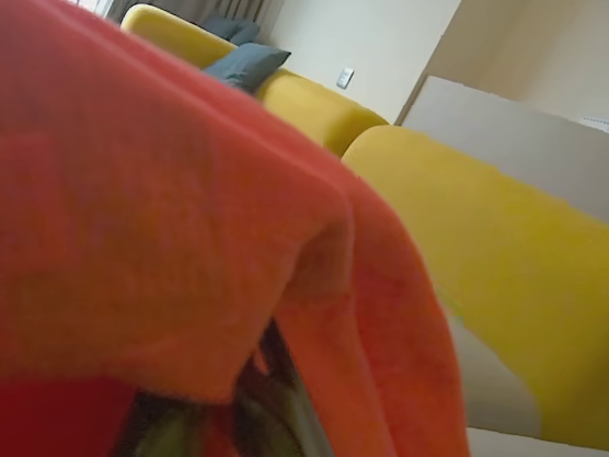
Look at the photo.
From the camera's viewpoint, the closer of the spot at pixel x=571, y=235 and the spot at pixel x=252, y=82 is the spot at pixel x=571, y=235.
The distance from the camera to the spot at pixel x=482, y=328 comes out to 1.22 m.
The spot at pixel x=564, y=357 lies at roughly 1.08 m from the camera.
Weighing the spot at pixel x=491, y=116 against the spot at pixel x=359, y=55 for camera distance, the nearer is the spot at pixel x=491, y=116.
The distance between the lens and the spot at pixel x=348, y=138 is 1.95 m.
